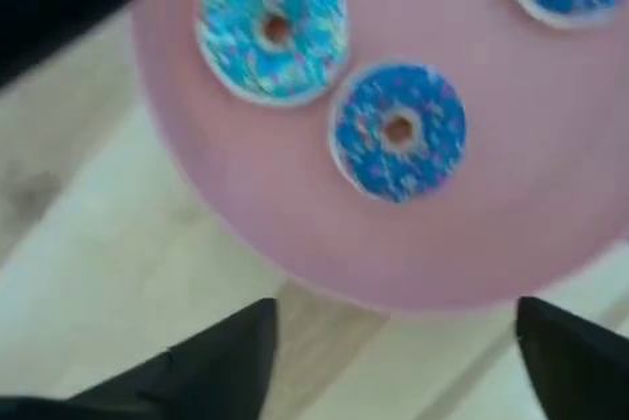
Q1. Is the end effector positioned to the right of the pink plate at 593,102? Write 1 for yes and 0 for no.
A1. 0

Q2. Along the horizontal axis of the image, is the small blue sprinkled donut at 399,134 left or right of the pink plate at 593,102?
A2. left

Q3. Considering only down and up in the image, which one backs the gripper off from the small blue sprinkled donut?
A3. down

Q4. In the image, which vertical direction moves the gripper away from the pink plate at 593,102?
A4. down

